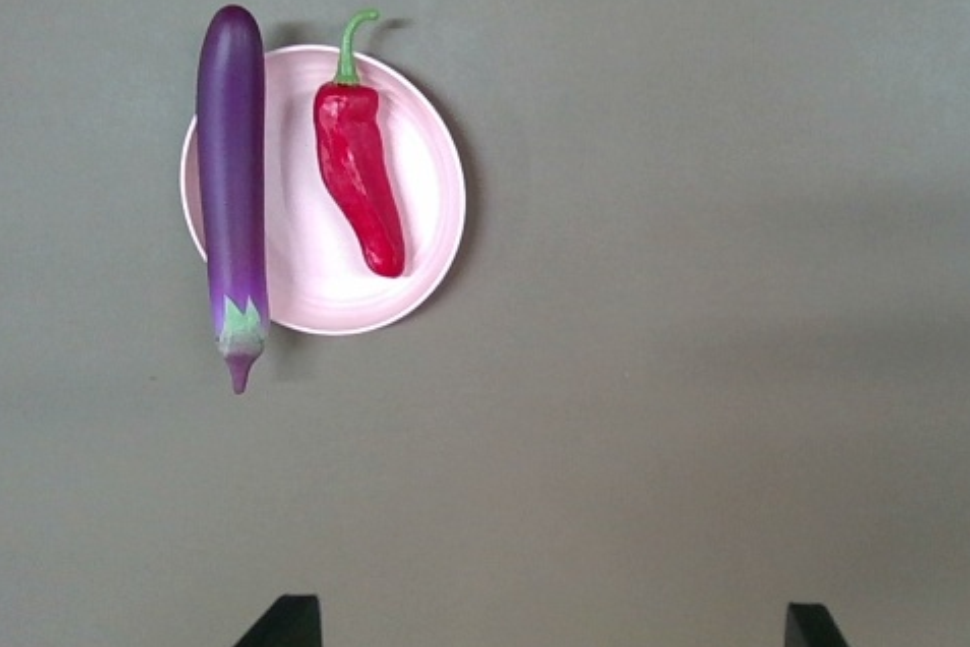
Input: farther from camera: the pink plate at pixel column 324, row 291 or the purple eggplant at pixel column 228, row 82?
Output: the pink plate
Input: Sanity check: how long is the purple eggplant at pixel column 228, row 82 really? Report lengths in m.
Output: about 0.252 m
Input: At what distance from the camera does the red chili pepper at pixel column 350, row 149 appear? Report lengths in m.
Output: about 0.521 m
